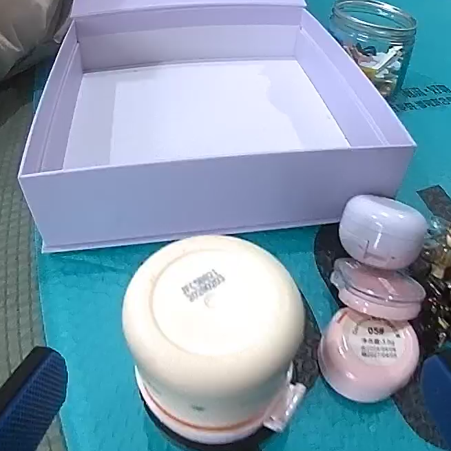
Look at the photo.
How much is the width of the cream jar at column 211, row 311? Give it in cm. around 5 cm
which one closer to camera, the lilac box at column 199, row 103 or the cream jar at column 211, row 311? the cream jar
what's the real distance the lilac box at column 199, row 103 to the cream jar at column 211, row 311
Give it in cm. around 26 cm
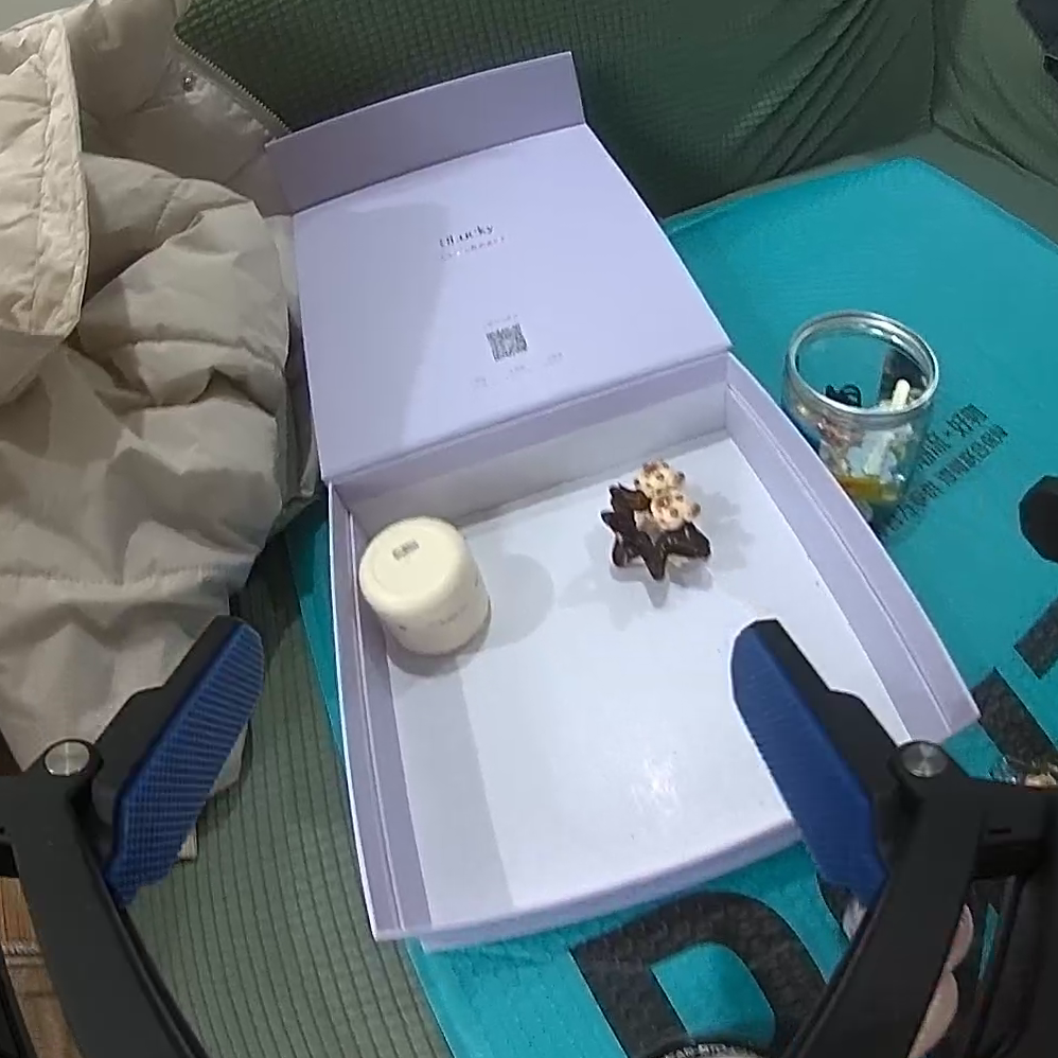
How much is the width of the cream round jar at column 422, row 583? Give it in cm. around 5 cm
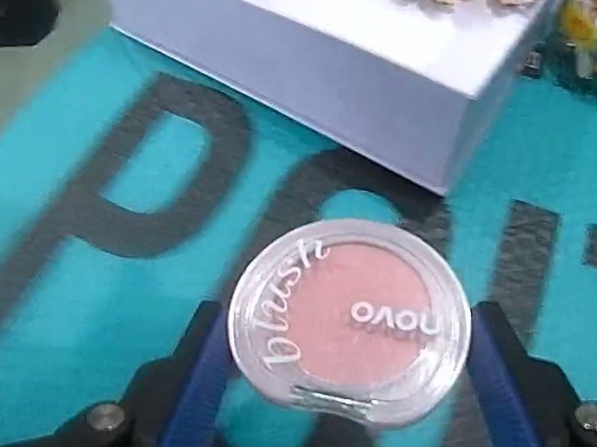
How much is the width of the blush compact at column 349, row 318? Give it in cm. around 5 cm
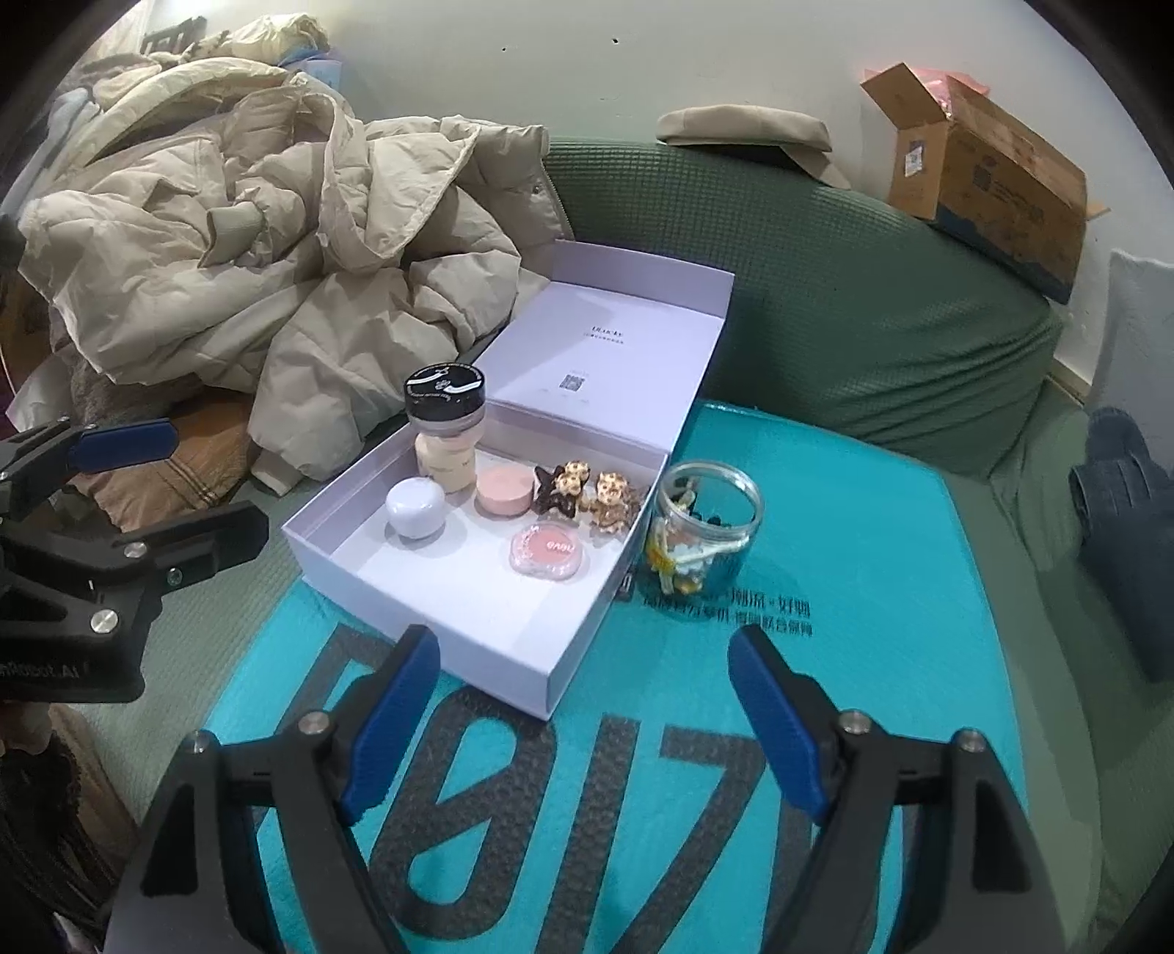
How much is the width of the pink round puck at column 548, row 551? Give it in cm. around 5 cm
